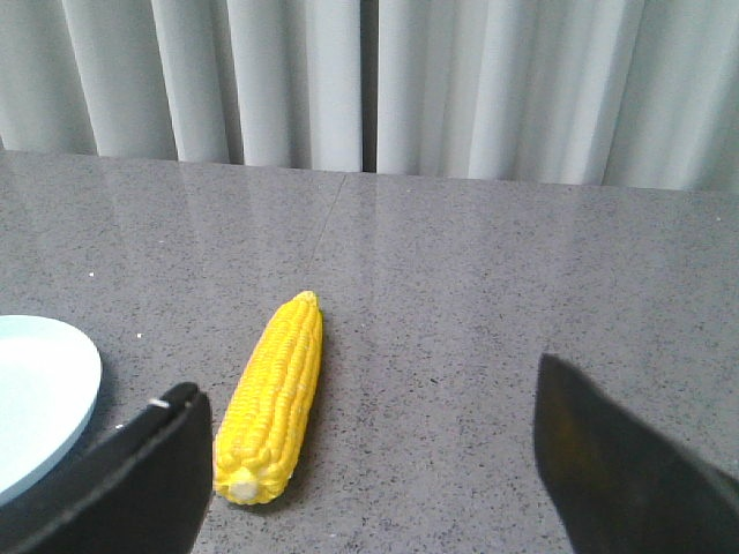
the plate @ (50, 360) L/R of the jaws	left
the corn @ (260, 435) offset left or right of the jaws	61 mm to the left
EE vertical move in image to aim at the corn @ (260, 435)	down
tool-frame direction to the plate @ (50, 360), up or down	down
